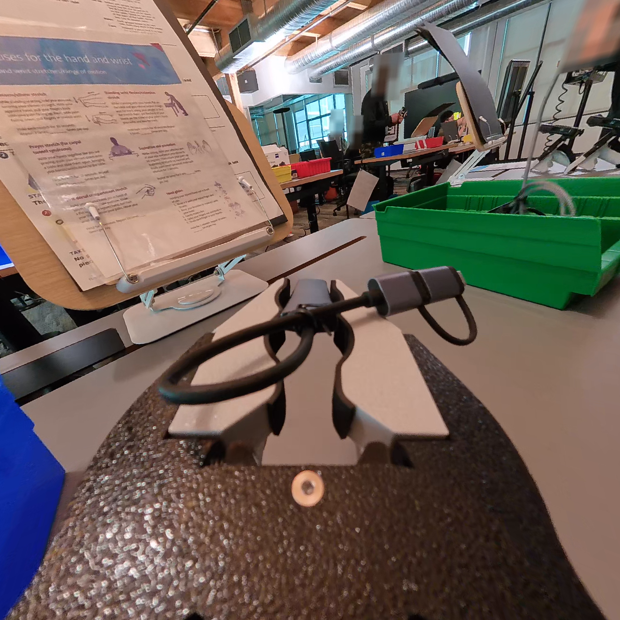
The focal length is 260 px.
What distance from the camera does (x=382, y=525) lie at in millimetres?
45

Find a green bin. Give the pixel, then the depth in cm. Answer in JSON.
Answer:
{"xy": [486, 241], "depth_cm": 30.8}

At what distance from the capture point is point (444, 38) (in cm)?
91.9

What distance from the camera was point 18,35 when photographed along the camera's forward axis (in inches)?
10.93

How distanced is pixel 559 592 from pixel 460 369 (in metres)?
0.22

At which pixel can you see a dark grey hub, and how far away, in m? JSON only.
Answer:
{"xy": [309, 289], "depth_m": 0.120}

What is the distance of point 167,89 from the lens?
355mm

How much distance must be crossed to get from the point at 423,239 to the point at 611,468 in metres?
0.30

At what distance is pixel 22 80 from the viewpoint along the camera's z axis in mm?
271

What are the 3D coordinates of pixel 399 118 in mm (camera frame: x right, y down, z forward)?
(1247, -2653, 3607)

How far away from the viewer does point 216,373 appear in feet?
0.26

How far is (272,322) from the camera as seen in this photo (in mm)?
91

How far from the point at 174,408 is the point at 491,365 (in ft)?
0.87

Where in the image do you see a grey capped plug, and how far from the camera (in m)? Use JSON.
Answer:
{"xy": [416, 288], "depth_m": 0.104}

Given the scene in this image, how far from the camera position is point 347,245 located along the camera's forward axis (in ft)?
1.99

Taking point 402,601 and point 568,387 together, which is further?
point 568,387

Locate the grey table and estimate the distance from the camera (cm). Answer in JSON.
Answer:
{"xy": [503, 386], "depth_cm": 21.8}

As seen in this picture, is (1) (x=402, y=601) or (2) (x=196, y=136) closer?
(1) (x=402, y=601)

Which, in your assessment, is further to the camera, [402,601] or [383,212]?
[383,212]

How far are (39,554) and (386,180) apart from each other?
3.72 m

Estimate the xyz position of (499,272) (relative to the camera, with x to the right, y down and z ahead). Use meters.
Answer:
(0.228, -0.045, 0.314)
